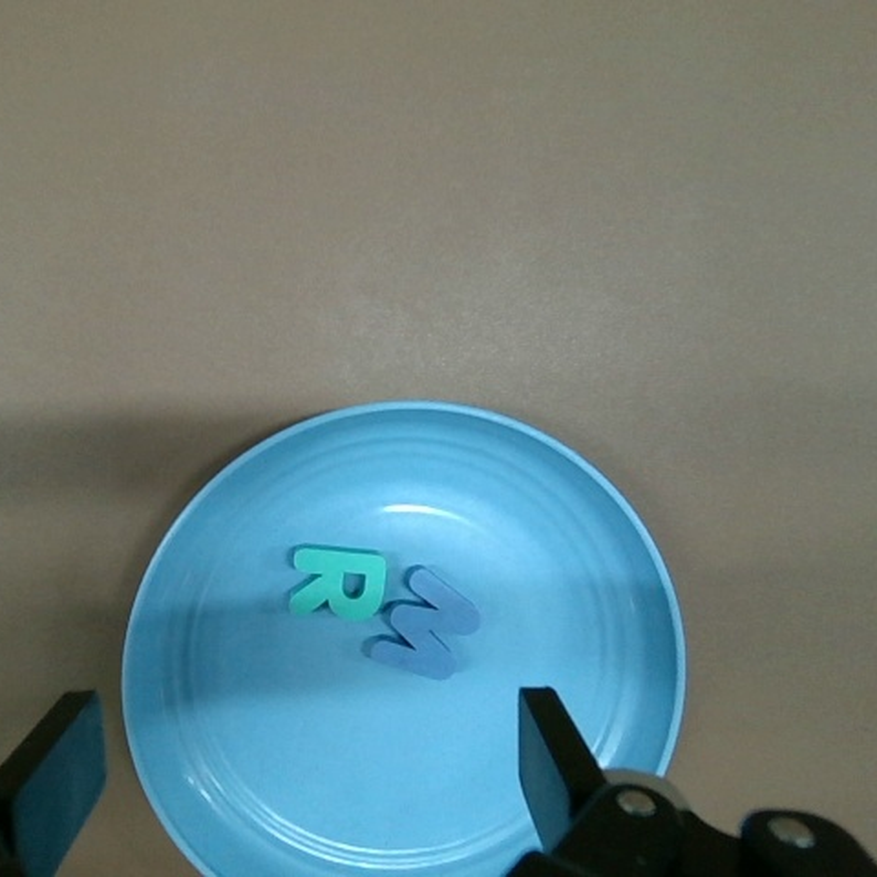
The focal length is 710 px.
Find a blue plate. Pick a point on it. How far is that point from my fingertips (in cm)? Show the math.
Where the fingertips would meet: at (311, 698), depth ≈ 16.4 cm
Blue plate: at (295, 753), depth ≈ 26.5 cm
Forward = object depth - fingertip depth = 26.5 - 16.4 = 10.1 cm
Right of the fingertips ≈ -1.3 cm
Down from the fingertips ≈ 5.8 cm
Total distance = √(forward² + right² + down²) = √(10.1² + (-1.3)² + 5.8²) = 11.7 cm
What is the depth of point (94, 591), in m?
0.262
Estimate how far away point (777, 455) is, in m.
0.274
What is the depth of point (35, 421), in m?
0.258
